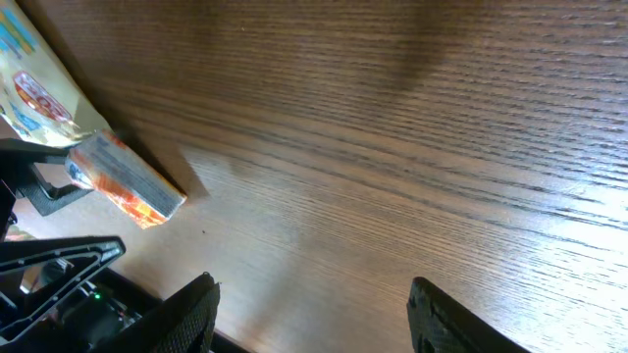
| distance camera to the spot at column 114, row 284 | 51.1 centimeters |
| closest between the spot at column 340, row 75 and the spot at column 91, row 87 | the spot at column 340, row 75 |
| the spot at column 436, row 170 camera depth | 12.6 centimeters |
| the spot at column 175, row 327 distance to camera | 6.7 centimeters |
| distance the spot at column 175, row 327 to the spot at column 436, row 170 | 10.4 centimeters |
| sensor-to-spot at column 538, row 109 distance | 9.7 centimeters |
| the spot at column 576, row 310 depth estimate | 13.1 centimeters |
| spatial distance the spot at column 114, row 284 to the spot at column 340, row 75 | 55.3 centimeters |
